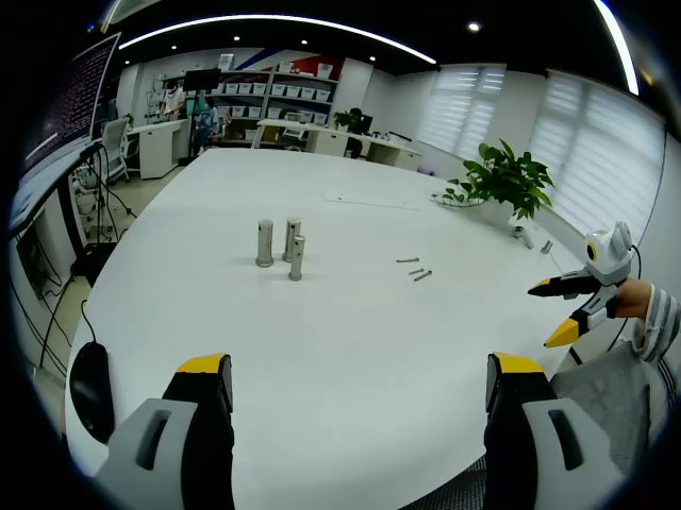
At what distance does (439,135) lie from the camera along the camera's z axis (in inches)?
140.23

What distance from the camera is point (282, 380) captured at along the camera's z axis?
18.6 cm

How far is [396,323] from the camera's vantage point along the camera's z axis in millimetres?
292

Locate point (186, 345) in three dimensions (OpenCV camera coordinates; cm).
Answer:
(-17.6, 9.0, 17.3)

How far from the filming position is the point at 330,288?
1.024 ft

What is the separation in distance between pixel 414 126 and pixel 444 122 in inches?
38.79

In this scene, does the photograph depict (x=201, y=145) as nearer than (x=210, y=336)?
No

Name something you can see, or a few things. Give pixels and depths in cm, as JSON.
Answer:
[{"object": "table", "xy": [320, 352], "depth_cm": 22.6}, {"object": "cotter pins", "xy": [416, 271], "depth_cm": 41.0}]

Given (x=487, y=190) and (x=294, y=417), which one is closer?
(x=294, y=417)

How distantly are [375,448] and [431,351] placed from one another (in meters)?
0.15

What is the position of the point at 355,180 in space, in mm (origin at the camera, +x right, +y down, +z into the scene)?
(0, -300, 812)

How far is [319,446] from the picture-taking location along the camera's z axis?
14.2 cm

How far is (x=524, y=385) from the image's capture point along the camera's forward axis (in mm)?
64

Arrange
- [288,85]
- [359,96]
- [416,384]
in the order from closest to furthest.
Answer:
[416,384], [288,85], [359,96]

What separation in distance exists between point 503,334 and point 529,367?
319 mm

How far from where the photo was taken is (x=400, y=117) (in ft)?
15.35

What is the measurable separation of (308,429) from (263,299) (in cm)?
16.5

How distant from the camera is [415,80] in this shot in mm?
4072
